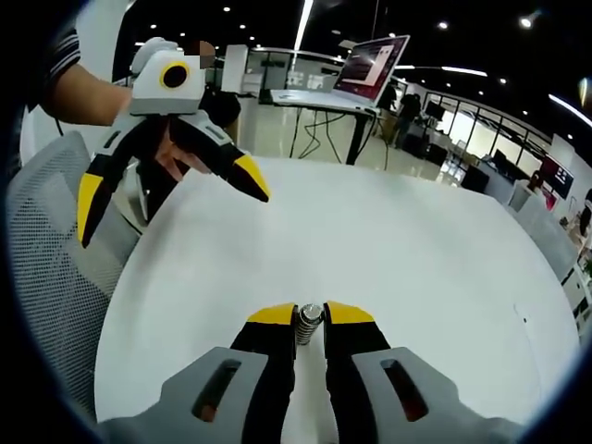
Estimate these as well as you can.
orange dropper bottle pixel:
can't see any orange dropper bottle
